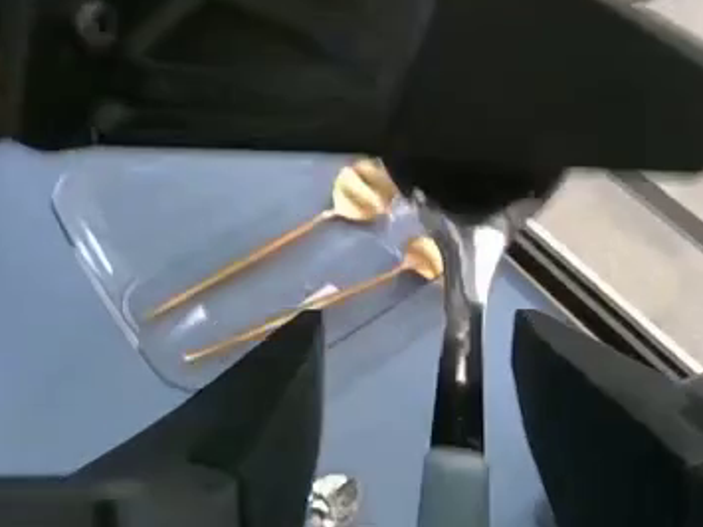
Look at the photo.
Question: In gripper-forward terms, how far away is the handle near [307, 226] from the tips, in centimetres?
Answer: About 35.0 centimetres.

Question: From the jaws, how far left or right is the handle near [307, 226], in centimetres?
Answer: 5.9 centimetres to the left.

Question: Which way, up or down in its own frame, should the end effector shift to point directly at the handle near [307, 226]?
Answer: Down.

